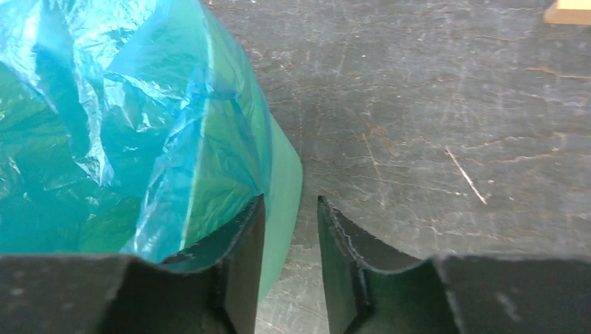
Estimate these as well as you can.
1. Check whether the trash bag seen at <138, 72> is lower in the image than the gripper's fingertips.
No.
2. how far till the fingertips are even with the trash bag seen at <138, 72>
5.0cm.
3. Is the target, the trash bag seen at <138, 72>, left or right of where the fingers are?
Left.
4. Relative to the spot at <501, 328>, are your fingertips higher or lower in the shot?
Higher.
